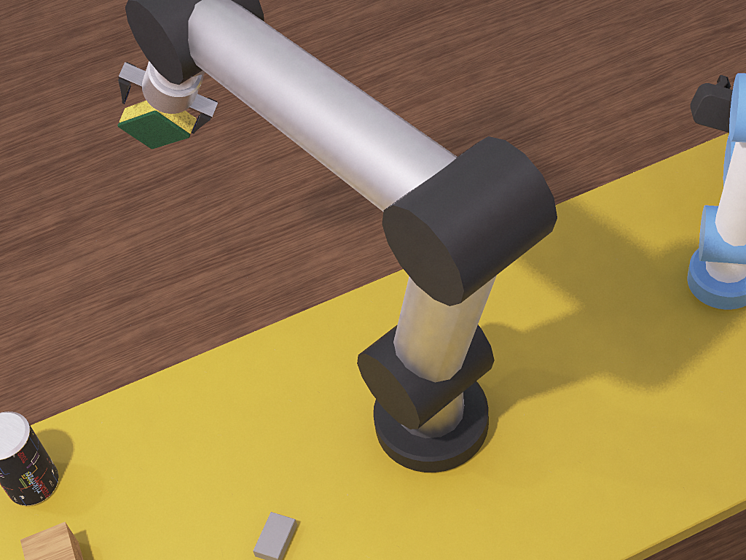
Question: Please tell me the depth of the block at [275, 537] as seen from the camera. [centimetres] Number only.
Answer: 139

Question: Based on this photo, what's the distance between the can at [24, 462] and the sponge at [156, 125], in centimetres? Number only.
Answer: 49

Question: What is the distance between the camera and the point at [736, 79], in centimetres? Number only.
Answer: 126

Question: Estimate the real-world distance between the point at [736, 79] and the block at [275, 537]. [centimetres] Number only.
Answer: 73

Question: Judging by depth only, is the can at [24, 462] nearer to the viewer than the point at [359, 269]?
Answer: Yes

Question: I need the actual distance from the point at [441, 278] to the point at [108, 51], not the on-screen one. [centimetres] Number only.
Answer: 225

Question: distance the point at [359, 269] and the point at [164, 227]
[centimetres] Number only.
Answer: 47

